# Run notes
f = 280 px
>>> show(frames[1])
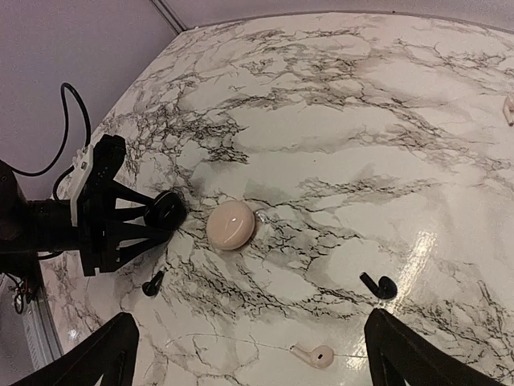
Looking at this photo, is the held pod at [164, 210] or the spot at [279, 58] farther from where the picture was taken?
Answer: The spot at [279, 58]
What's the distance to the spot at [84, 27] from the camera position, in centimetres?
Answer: 57.4 centimetres
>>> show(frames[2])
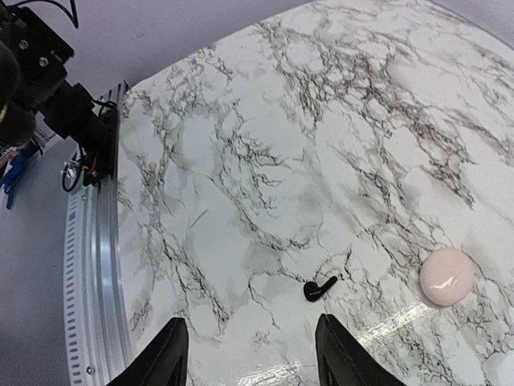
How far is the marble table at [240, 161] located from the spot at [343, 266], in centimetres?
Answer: 17.3 centimetres
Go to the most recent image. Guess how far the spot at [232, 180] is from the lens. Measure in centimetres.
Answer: 32.5 centimetres
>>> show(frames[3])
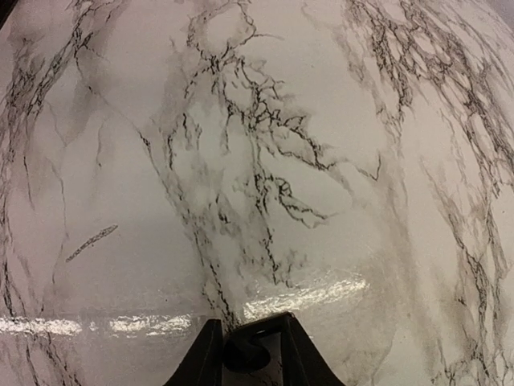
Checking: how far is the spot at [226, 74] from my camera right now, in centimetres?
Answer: 13.8 centimetres
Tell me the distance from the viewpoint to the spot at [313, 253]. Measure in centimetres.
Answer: 11.1 centimetres
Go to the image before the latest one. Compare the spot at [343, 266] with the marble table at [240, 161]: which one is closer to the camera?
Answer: The spot at [343, 266]
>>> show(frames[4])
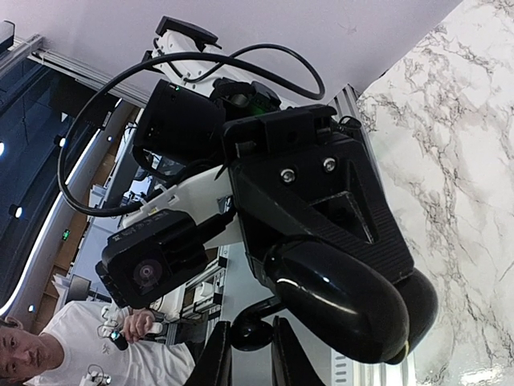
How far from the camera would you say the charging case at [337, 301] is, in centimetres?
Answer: 6.8 centimetres
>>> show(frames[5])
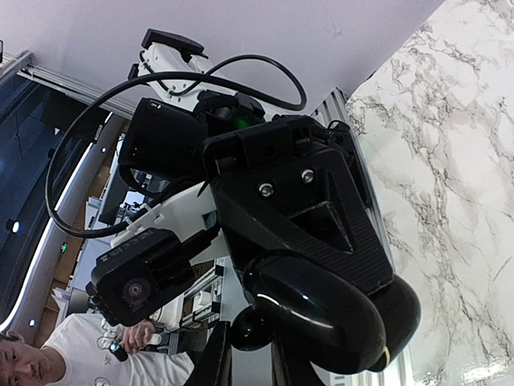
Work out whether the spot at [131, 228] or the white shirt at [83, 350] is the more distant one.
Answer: The white shirt at [83, 350]
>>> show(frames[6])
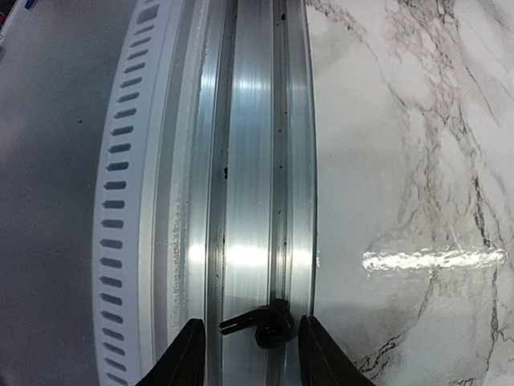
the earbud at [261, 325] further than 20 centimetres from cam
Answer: No
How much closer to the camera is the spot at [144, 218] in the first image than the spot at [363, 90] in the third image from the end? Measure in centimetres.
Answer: 25.4 centimetres
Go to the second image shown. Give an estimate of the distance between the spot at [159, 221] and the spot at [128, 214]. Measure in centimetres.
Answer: 6.2 centimetres
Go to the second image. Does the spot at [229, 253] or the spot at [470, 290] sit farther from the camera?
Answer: The spot at [229, 253]
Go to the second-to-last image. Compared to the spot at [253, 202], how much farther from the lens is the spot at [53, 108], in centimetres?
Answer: 54.8 centimetres
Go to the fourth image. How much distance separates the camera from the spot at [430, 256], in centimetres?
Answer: 26.3 centimetres
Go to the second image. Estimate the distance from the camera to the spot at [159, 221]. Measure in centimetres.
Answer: 32.8 centimetres
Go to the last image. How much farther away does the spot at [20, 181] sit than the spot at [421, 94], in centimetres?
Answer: 8.6 centimetres
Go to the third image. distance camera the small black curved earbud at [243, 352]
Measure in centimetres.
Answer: 9.0 centimetres
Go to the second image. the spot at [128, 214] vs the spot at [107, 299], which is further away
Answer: The spot at [128, 214]
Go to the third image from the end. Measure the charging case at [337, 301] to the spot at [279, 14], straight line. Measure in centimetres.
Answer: 54.1 centimetres
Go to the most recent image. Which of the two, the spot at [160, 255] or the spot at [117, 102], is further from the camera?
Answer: The spot at [117, 102]
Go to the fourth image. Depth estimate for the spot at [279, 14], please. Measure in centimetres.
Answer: 46.0 centimetres
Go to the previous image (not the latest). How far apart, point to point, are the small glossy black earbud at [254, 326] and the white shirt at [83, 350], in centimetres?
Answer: 107.9 centimetres
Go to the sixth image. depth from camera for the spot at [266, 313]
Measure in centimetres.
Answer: 10.6 centimetres
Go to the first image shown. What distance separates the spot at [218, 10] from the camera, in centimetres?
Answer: 60.0 centimetres
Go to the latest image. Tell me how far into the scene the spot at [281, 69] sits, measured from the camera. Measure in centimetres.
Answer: 12.5 centimetres
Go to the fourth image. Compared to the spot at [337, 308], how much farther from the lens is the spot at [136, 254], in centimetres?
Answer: 5.0 centimetres
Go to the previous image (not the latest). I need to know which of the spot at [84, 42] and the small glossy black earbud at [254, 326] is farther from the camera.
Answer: The spot at [84, 42]
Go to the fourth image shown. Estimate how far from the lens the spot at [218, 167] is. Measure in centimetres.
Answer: 15.3 centimetres
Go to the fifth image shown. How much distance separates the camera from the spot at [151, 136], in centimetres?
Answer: 18.1 centimetres
